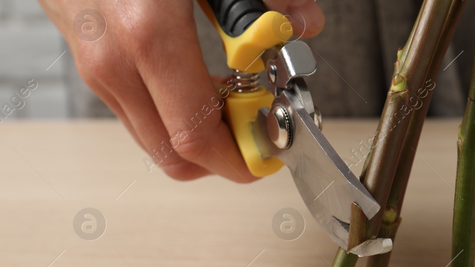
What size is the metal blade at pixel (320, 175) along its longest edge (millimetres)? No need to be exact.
approximately 90 mm
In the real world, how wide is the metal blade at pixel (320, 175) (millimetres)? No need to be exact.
approximately 26 mm
